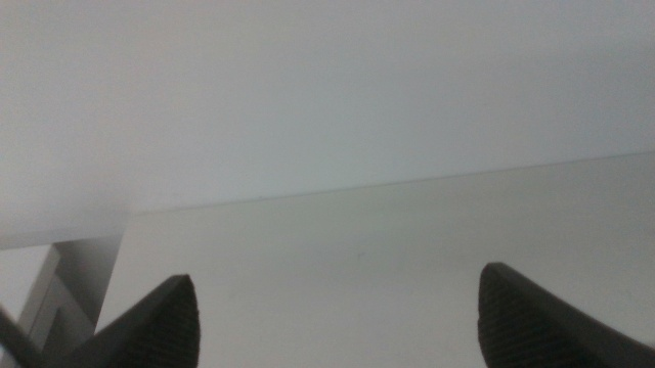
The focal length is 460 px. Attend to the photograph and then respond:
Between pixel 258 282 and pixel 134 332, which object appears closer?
pixel 134 332

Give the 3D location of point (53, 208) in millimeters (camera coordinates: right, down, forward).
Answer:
(-374, 29, 624)

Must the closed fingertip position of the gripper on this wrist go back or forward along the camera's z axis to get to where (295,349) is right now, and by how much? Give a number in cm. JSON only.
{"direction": "forward", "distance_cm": 33.4}

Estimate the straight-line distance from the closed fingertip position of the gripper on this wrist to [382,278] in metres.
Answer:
0.403

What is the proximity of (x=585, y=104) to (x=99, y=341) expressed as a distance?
64.2 cm

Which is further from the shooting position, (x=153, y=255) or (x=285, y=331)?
(x=153, y=255)

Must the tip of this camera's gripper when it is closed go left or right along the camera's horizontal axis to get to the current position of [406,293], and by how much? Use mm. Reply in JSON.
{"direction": "right", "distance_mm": 75}

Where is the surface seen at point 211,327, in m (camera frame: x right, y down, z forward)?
(-0.125, 0.146, 0.479)

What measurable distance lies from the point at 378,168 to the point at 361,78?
129 millimetres

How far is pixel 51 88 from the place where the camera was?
0.536 metres

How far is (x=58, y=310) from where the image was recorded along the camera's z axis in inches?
24.29

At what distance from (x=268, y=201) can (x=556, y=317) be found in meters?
0.562

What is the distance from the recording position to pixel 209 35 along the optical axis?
517mm

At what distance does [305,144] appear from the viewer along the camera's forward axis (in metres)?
0.596

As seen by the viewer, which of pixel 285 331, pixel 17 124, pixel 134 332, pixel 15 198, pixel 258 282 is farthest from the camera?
pixel 15 198

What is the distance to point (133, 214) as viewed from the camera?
63.9 centimetres

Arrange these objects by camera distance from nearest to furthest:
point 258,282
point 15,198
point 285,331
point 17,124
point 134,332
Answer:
1. point 134,332
2. point 285,331
3. point 258,282
4. point 17,124
5. point 15,198

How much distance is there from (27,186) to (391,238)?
1.554ft

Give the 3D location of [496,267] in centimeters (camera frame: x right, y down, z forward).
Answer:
(4.0, 2.0, 11.2)

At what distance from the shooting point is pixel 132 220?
631mm

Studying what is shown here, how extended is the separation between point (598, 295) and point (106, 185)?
1.947ft

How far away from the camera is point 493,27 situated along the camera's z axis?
1.740ft

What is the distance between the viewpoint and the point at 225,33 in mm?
516

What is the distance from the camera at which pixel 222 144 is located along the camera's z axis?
590 millimetres

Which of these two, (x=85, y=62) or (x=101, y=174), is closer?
(x=85, y=62)

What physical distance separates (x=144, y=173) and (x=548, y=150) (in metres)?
0.538

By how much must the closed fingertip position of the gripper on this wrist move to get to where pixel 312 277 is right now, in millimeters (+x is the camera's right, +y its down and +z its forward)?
(-26, 74, 402)
